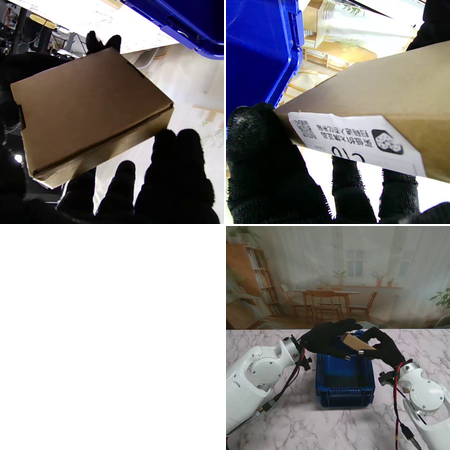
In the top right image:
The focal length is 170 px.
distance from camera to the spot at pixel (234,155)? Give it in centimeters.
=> 8.9 cm.
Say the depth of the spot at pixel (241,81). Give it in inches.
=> Roughly 12.0 in from the viewpoint.
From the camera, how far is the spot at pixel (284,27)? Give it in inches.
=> Approximately 10.4 in.
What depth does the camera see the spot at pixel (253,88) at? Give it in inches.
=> Roughly 11.9 in.
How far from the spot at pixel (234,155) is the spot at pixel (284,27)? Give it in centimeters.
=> Just about 23.2 cm.
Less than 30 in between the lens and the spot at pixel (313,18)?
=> No.
